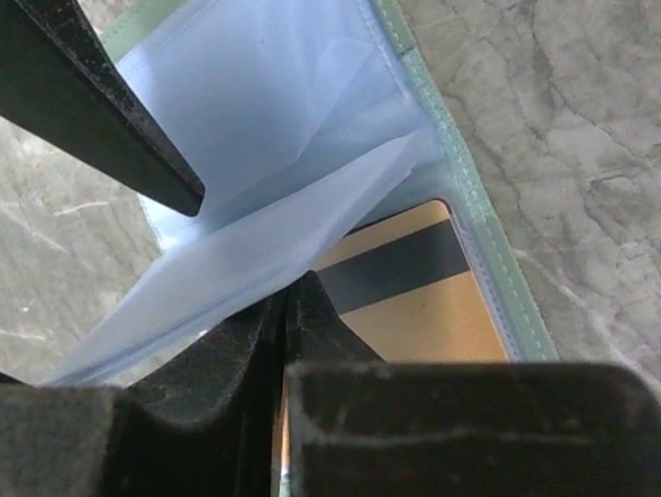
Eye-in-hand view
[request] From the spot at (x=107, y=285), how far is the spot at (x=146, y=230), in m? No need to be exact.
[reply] Straight line: 0.03 metres.
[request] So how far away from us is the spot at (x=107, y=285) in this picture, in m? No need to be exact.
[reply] Somewhere near 0.22 metres.
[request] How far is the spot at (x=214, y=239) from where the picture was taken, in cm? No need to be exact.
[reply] The depth is 17 centimetres.
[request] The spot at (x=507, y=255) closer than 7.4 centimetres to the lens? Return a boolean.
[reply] false
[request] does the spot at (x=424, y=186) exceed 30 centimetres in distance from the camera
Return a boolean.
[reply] false
